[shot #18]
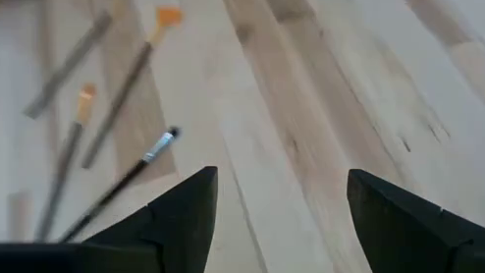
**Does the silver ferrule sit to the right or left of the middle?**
left

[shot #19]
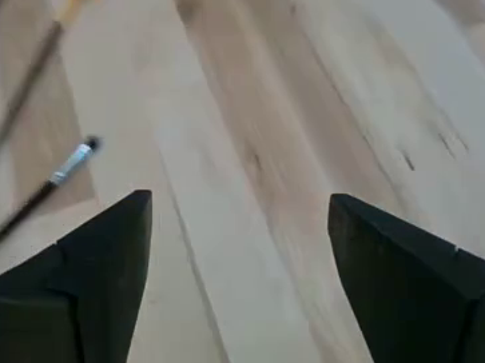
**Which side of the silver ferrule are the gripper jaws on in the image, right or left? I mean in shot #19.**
right

